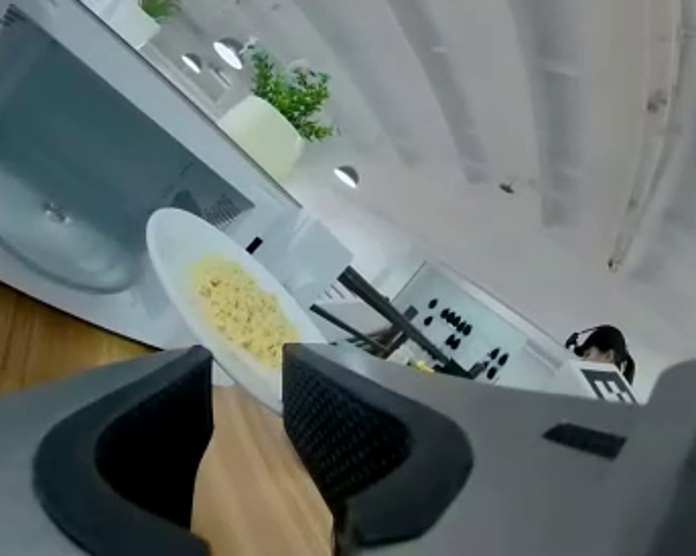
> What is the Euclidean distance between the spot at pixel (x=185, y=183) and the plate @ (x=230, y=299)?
354mm
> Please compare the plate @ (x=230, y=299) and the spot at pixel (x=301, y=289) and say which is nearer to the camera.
The plate @ (x=230, y=299) is the nearer one.
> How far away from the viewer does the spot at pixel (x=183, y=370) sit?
Approximately 80mm.
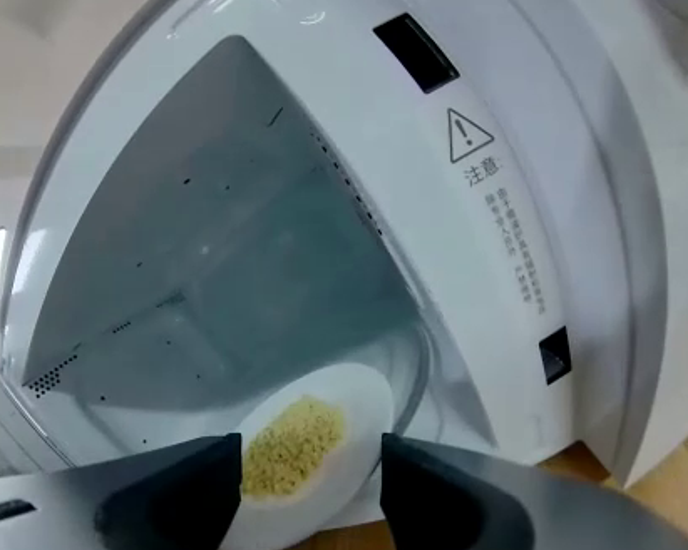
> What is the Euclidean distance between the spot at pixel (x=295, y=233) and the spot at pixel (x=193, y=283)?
174mm
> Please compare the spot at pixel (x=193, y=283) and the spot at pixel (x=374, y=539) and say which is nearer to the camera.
The spot at pixel (x=374, y=539) is the nearer one.
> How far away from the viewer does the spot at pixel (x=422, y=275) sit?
Approximately 71mm.
